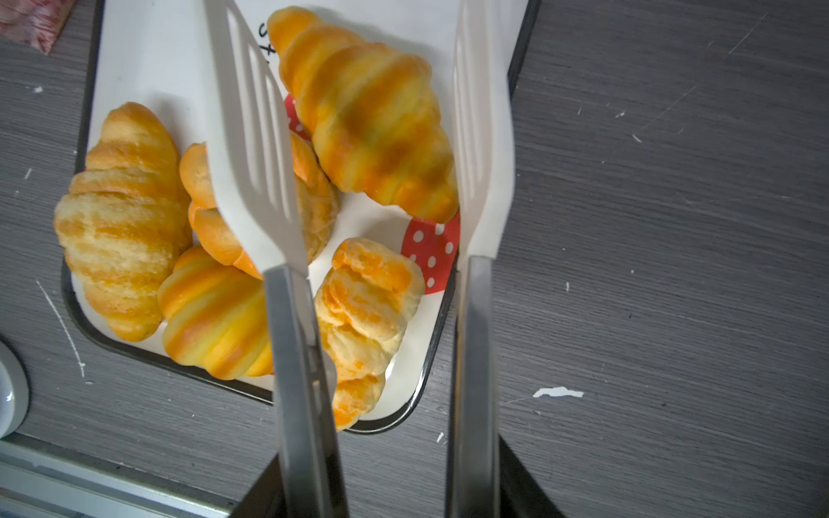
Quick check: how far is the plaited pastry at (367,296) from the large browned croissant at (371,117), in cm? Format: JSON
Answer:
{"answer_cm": 8.7}
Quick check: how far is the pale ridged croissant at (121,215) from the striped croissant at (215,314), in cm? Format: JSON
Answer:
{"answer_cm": 7.6}
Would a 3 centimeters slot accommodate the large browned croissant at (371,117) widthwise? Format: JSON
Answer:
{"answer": false}
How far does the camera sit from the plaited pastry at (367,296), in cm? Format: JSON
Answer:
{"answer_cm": 15.9}
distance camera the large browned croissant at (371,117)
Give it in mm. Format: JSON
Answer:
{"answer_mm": 148}
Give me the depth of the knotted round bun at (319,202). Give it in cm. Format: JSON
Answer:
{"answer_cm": 16.5}
